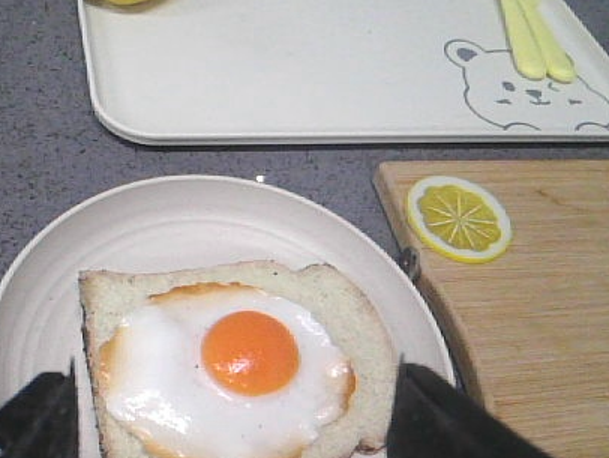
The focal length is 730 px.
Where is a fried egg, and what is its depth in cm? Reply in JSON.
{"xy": [224, 374], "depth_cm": 30.0}
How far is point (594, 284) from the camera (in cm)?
38.8
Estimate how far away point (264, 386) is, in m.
0.30
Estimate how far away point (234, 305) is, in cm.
32.3
